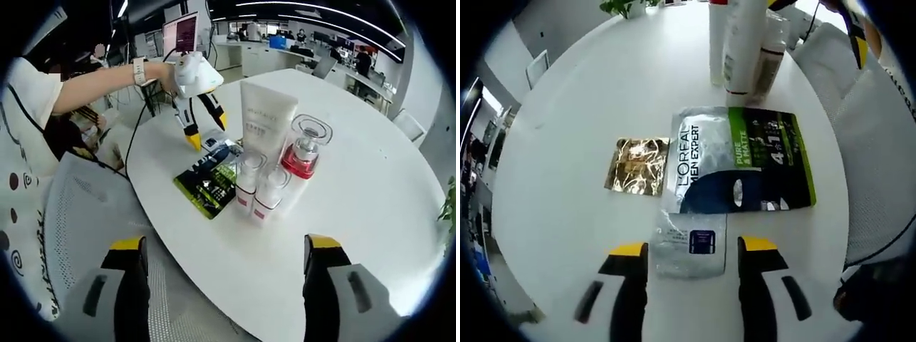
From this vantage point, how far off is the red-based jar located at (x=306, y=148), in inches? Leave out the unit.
4.9
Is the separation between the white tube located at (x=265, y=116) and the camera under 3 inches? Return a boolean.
false
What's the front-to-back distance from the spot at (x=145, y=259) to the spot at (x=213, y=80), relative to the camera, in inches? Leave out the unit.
5.0
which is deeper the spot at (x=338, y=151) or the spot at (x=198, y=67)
spot at (x=338, y=151)
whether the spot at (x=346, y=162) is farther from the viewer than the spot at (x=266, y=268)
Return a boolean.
true
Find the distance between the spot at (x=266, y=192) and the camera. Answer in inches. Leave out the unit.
5.8
